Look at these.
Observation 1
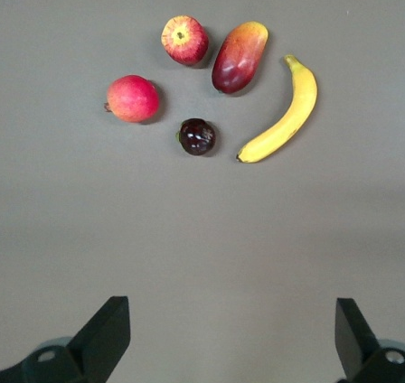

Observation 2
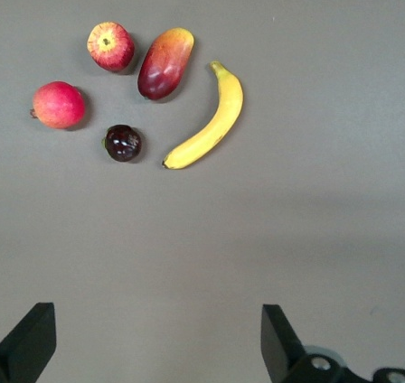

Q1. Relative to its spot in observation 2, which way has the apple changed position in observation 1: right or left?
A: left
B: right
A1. B

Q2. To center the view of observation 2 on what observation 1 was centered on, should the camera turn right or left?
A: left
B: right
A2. A

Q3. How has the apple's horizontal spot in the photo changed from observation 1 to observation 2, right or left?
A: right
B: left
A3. B

